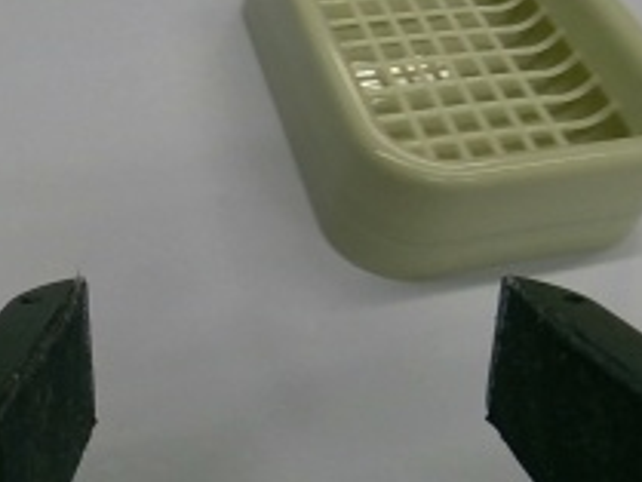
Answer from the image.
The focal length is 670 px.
Work out whether the point at (198,151) or the point at (195,446) is the more distant one.
=> point at (198,151)
I want to know how far the point at (173,299) is from the soap dish @ (465,87). Measure in cm.
=> 9
Any idea how far the point at (351,182) is from the point at (198,151)? Measure in cm.
=> 5
What's the range from the camera to the soap dish @ (465,87)? Measure in cm.
=> 18
What depth does the camera see the point at (618,19) at? Measure in cm.
=> 18
The point at (81,256) — depth? Measure in cm.
=> 15
Which is the closer of the two, the point at (600,320) or the point at (351,182)?
=> point at (600,320)
How far from the camera would you say the point at (173,299) is? Measure in cm.
=> 15
